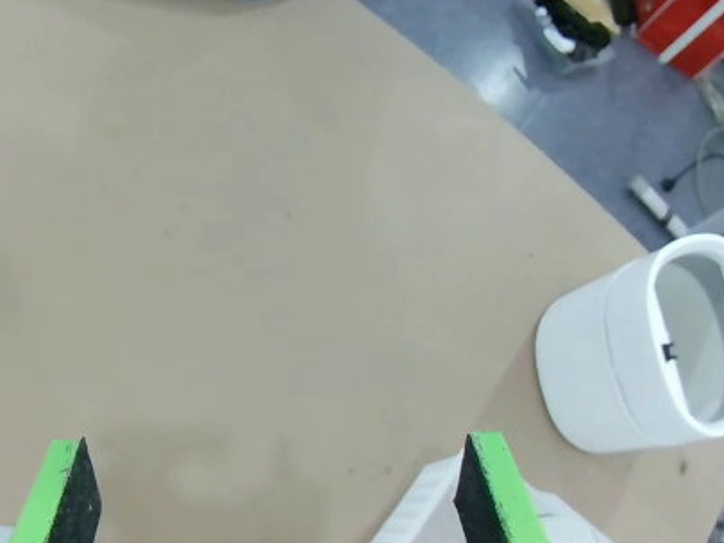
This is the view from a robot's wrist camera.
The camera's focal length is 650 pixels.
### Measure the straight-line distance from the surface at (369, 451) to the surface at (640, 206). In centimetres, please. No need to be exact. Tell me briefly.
Best guess: 161 centimetres.

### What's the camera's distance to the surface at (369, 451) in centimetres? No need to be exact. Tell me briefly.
The surface at (369, 451) sits about 43 centimetres away.

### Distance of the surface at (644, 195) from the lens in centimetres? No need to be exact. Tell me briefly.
It's 175 centimetres away.

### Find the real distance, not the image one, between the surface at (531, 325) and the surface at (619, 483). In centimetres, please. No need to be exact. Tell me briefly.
Best guess: 15 centimetres.

